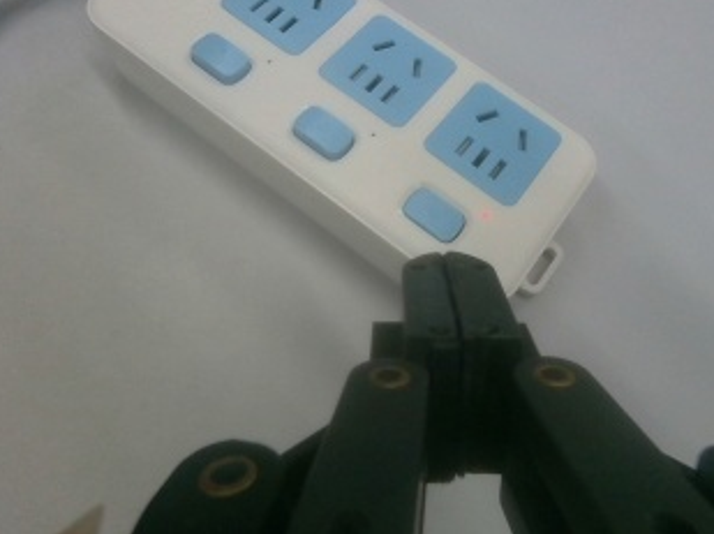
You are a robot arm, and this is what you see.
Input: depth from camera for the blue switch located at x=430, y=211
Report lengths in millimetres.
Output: 149 mm
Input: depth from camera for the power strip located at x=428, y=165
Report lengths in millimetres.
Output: 154 mm
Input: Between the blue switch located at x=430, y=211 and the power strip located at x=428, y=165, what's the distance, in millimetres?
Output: 16 mm
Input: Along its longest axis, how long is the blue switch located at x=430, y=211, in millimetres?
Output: 18 mm
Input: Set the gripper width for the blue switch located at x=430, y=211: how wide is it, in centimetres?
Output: 1.1 cm
